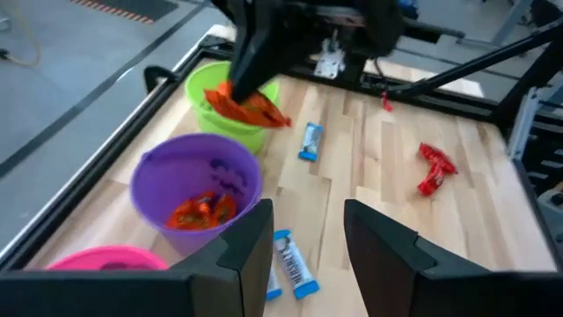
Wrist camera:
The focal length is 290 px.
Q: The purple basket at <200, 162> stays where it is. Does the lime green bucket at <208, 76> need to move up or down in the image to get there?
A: down
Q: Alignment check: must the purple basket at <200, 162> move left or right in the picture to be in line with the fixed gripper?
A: right
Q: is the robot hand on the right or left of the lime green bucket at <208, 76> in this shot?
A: right
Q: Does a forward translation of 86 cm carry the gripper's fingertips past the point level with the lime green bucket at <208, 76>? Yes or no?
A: yes
